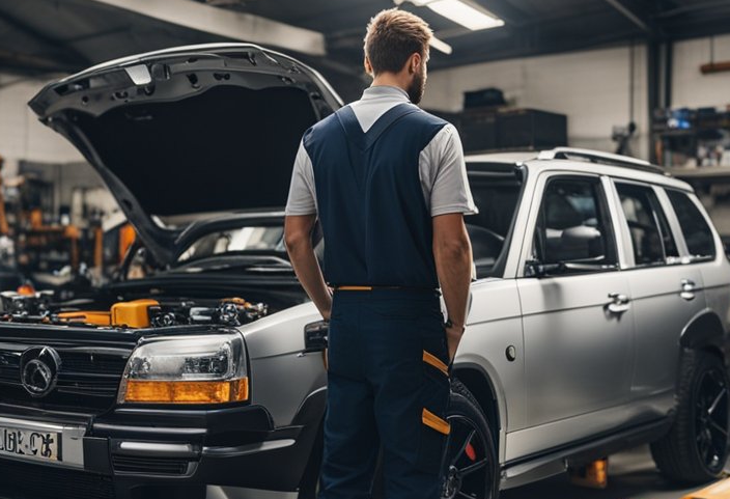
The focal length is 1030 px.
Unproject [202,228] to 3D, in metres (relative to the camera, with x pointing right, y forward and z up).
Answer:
(-0.75, 4.78, 0.09)

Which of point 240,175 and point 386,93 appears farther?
point 240,175

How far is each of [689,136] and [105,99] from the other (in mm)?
6389

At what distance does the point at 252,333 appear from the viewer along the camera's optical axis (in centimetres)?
313

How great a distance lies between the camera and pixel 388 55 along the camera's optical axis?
115 inches

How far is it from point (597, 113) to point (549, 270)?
6208 millimetres

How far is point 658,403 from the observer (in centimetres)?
487

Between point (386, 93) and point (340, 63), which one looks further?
point (340, 63)

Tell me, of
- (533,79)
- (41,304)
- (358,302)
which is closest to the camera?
(358,302)

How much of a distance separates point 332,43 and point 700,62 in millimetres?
3525

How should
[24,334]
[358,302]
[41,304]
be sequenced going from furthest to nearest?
[41,304], [24,334], [358,302]

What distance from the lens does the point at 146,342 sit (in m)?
3.15

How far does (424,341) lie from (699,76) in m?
7.44

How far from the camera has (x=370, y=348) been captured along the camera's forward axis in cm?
278

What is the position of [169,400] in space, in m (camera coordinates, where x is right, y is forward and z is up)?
(-0.59, 3.07, -0.46)

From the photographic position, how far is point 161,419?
306 centimetres

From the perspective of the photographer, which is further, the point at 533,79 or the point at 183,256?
the point at 533,79

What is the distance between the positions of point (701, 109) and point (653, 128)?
16.5 inches

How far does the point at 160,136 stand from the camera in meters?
4.25

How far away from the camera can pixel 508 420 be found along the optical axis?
3.88 meters

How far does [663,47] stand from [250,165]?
6387mm

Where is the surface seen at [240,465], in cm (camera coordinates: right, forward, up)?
(-37, 303, -64)

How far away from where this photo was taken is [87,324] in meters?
3.47
